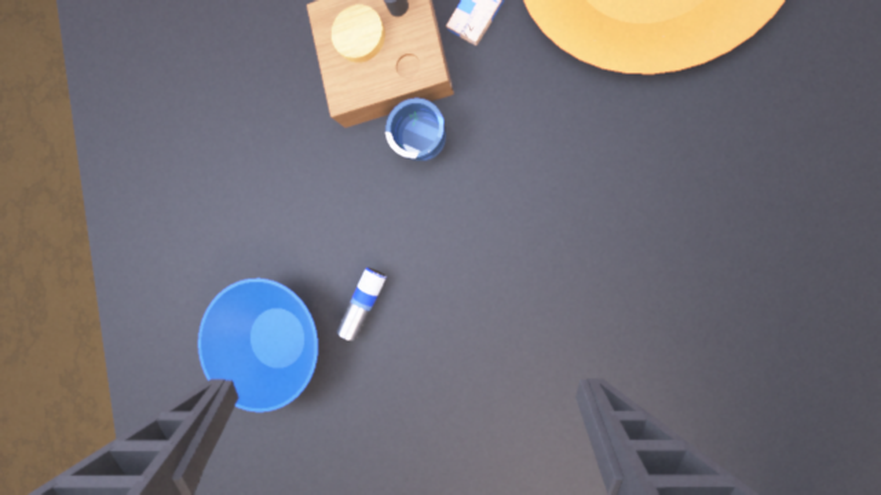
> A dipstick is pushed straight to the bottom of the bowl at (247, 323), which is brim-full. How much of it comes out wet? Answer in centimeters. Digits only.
3.5
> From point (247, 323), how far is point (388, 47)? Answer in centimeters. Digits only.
31.0
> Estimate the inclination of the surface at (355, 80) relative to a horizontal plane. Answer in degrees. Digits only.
0
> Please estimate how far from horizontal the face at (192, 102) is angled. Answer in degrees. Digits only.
0
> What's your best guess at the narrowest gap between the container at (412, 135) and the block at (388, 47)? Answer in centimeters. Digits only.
0.6
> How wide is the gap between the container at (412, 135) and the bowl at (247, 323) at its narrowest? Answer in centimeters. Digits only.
16.4
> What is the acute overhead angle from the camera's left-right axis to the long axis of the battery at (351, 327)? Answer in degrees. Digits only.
64
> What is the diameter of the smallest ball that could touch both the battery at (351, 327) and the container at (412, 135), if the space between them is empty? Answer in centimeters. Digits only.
11.3
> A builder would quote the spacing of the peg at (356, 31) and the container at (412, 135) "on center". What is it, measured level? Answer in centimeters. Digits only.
10.3
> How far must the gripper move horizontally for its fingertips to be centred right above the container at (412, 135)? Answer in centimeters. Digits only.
17.0
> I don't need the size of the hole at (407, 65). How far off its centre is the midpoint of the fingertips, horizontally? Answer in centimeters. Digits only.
22.6
